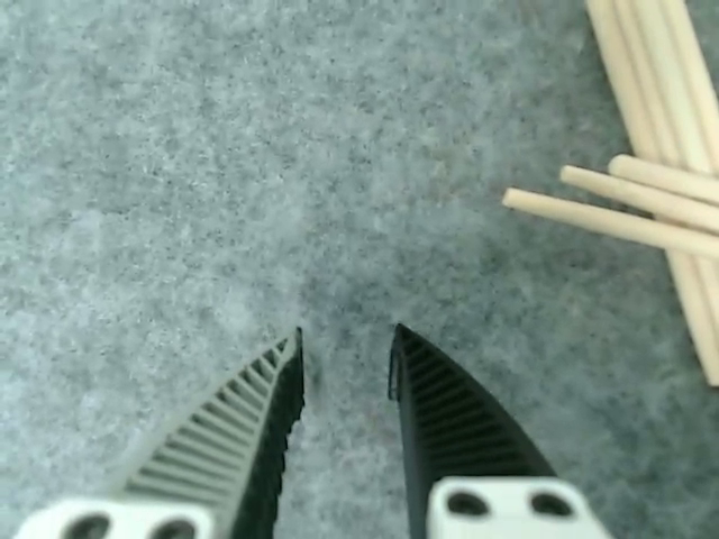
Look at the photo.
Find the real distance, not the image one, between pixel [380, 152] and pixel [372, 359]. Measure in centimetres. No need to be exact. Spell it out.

Six centimetres.

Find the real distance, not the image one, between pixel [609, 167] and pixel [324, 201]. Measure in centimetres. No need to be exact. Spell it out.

Eight centimetres.

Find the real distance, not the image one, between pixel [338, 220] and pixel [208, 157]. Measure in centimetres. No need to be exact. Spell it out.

Four centimetres.

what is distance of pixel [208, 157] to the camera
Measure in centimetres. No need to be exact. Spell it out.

Fifteen centimetres.

